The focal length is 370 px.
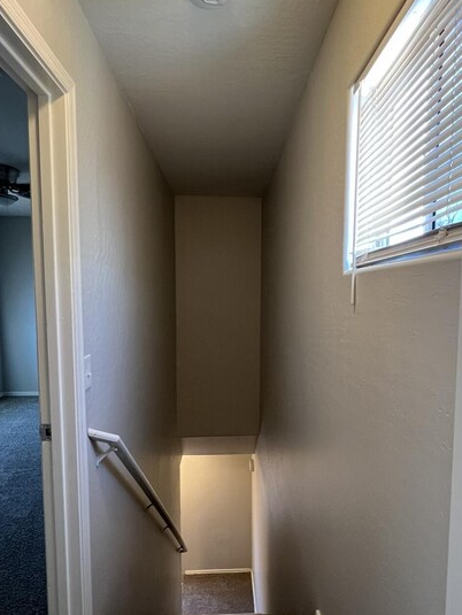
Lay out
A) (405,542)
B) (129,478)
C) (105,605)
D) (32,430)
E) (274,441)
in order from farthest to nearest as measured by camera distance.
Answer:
(32,430)
(274,441)
(129,478)
(105,605)
(405,542)

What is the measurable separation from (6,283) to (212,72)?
4929 millimetres

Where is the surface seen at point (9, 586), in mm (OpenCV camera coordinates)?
(-1064, 1357, 1754)

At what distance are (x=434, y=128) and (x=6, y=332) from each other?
6075mm

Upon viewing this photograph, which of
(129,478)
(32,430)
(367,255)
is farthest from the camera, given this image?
(32,430)

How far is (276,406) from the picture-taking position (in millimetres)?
2806

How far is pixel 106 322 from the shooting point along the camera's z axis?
168 centimetres

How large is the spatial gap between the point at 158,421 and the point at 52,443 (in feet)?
5.70

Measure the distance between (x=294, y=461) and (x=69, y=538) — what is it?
121 centimetres

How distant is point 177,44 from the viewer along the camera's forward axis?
1526mm

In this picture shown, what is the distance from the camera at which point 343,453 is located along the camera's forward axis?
1168 millimetres

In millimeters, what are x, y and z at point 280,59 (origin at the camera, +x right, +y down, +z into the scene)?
(213, -1021, 1604)

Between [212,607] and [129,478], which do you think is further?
[212,607]

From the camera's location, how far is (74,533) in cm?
125

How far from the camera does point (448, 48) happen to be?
0.69 meters

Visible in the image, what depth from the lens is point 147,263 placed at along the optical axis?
254 centimetres

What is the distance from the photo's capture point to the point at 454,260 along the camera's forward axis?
2.02ft

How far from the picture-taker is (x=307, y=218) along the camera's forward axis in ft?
5.71

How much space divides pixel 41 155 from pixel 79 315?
1.70 ft

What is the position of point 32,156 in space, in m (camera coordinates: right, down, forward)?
(-0.63, -0.47, 1.25)

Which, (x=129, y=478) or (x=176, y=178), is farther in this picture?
(x=176, y=178)

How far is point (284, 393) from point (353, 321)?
142 centimetres

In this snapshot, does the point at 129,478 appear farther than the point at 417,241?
Yes
